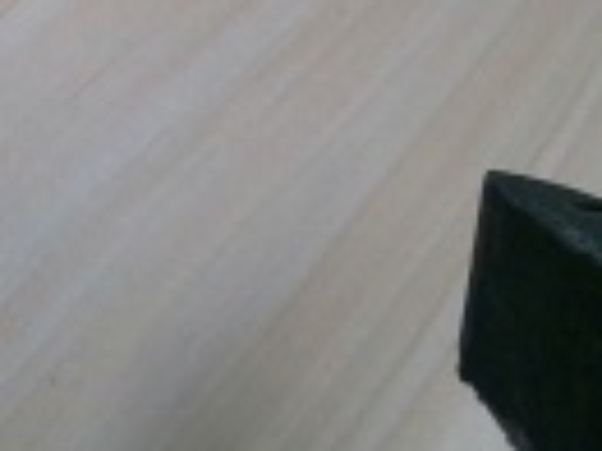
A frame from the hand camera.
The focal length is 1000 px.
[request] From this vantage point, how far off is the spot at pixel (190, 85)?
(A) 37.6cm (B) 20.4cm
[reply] (B) 20.4cm
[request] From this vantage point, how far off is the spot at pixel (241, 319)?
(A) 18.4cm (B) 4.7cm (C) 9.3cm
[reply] (A) 18.4cm
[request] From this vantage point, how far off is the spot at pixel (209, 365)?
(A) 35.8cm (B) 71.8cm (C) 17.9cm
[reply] (C) 17.9cm
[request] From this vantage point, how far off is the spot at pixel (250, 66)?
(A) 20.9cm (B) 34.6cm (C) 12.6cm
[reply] (A) 20.9cm
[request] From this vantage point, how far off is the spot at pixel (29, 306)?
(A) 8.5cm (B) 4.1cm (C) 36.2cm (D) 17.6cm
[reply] (D) 17.6cm
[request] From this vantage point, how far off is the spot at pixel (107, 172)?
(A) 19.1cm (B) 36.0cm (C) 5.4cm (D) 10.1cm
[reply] (A) 19.1cm
